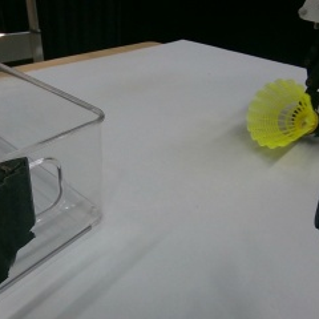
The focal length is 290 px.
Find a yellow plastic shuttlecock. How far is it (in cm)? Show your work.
Position in the image: (281, 113)
Endpoints: (264, 86), (293, 142)
Apparent size = √((293 − 264)² + (142 − 86)²) = 63 px
Real size ≈ 6.2 cm
Distance from the camera = focal length × real size / apparent size = 290 × 6.2 / 63 = 28.5 cm
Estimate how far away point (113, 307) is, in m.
0.151
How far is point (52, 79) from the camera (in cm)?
42.3
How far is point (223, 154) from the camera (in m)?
0.282
